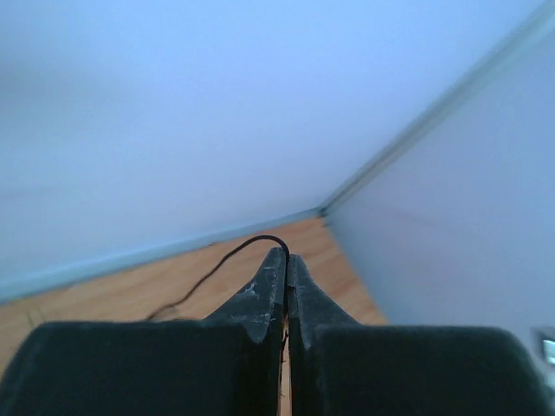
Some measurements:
1. Please determine whether the surface at x=312, y=81 is closer to the camera than the surface at x=425, y=295.
A. No
B. Yes
B.
2. What's the length of the vector from the surface at x=103, y=277 to the surface at x=425, y=295?
A. 75.2 cm
B. 159.1 cm
A.
3. Is the distance from the camera to the surface at x=162, y=9 greater than the distance to the surface at x=103, y=277?
A. Yes
B. No
B.
4. For the log: distance between the surface at x=470, y=97 and the surface at x=312, y=81?
A. 79.4 cm
B. 128.9 cm
C. 48.9 cm
D. 30.1 cm
C.
5. Quick check: how far is the surface at x=364, y=112 from the surface at x=162, y=9?
A. 64.9 cm
B. 44.3 cm
C. 30.3 cm
B.
6. Which of these is closer to the viewer: the surface at x=470, y=97 or the surface at x=364, y=112?
A. the surface at x=364, y=112
B. the surface at x=470, y=97
A.
